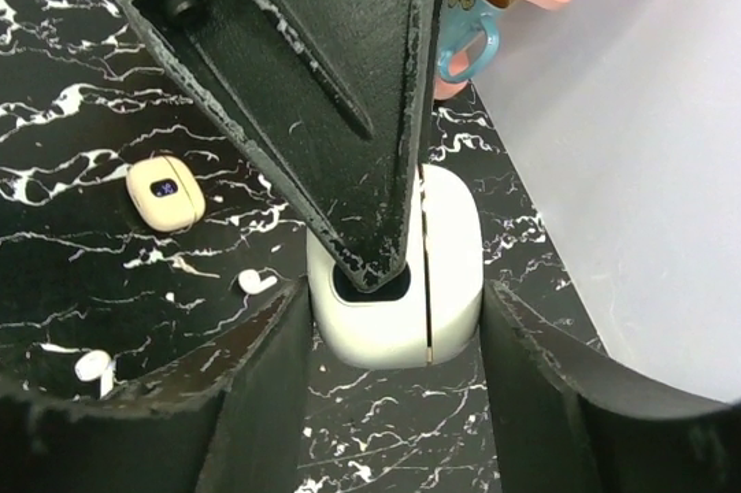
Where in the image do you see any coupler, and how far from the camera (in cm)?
The camera can't see the coupler from here.
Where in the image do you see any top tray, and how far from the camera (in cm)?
I don't see the top tray anywhere in the frame.
Find a white case and give the pixel.
(455, 277)
